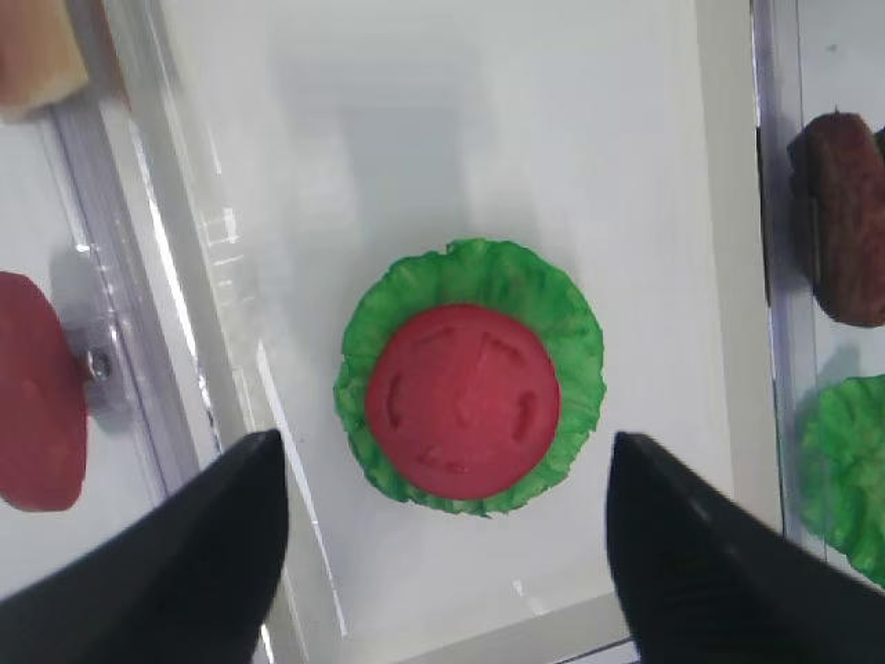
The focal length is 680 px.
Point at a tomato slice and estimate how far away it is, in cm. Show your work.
Pixel: (462, 397)
Endpoints: (421, 487), (507, 317)
Apparent span = sqrt((507 - 421)**2 + (487 - 317)**2) = 191 px
True span ~ 7.9 cm
Distance = focal length * true span / apparent span = 680 * 7.9 / 191 = 28.1 cm
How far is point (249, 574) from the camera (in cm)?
10.0
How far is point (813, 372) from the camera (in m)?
0.34
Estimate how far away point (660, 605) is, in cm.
9.6
